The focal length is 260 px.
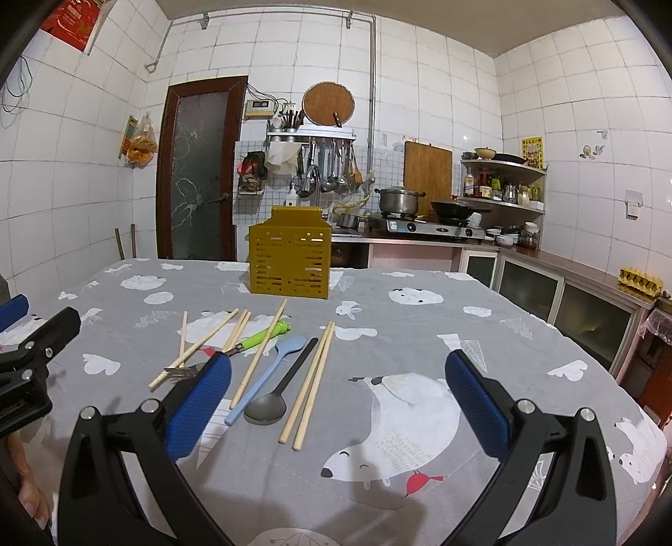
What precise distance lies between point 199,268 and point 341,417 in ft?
1.80

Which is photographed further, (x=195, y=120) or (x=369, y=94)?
(x=369, y=94)

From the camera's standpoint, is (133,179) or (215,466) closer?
(215,466)

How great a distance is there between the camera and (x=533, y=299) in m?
1.20

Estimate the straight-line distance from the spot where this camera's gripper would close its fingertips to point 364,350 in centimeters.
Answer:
19.3

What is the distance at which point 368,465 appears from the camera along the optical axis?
150 mm

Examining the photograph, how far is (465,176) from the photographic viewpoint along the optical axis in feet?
6.08

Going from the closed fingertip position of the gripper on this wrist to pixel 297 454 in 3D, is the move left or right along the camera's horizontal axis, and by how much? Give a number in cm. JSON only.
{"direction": "left", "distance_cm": 3.1}

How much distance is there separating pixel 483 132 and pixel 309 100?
1542mm

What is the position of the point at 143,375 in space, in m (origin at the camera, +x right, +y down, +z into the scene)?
(-0.209, 0.108, 0.207)

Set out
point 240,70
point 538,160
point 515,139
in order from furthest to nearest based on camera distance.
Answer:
1. point 515,139
2. point 538,160
3. point 240,70

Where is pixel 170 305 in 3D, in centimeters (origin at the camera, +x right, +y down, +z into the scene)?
(-29.3, 5.2, 38.5)

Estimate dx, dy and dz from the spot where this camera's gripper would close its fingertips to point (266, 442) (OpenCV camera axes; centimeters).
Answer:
(-5.6, 9.2, 3.6)

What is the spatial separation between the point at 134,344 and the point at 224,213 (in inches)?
61.93

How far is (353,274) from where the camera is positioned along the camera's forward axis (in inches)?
24.02

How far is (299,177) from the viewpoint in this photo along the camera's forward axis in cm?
162.8

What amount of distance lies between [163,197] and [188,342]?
5.811 ft

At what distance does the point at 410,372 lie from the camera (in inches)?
10.43

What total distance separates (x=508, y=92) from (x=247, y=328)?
2827mm

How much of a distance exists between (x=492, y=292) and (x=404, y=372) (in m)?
0.41

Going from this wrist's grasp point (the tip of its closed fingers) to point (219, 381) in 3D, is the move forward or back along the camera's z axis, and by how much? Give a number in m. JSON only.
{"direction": "back", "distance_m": 0.039}

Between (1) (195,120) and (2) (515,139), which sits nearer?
(1) (195,120)

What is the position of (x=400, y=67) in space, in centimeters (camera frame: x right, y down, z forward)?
(50.9, -166.7, 153.2)

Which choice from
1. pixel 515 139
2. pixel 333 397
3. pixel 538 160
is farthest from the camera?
pixel 515 139

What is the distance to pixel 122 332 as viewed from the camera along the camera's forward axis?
27.5cm

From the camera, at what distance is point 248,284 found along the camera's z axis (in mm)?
524

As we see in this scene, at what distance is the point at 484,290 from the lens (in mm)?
554
